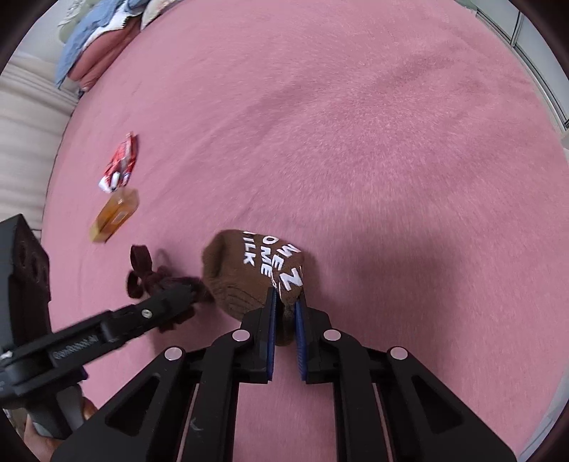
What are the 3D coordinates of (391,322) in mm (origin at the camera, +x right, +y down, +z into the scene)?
(67, 52, 116)

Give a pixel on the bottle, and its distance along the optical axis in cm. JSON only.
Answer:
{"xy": [113, 213], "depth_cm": 21.3}

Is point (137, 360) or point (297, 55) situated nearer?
point (297, 55)

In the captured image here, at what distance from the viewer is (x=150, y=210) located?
203 millimetres

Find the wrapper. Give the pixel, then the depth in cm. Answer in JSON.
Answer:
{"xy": [118, 166], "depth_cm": 22.4}

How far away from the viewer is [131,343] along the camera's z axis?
20.4 cm

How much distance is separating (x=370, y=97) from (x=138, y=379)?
209 mm

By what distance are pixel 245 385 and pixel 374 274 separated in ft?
0.43

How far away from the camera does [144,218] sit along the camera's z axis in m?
0.21

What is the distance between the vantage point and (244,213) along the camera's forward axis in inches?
6.26

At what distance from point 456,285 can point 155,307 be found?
0.619 feet

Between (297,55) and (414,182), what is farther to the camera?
(297,55)

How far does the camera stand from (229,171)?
168 mm

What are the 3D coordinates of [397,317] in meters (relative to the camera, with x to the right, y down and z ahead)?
(0.070, 0.048, 0.115)

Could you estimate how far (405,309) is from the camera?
0.376ft

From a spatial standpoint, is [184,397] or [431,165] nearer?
[184,397]

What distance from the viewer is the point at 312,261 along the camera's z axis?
138 millimetres

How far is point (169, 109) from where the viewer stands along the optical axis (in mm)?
219

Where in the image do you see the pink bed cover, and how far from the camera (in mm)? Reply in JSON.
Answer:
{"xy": [355, 141], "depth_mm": 134}

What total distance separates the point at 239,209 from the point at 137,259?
0.10 metres
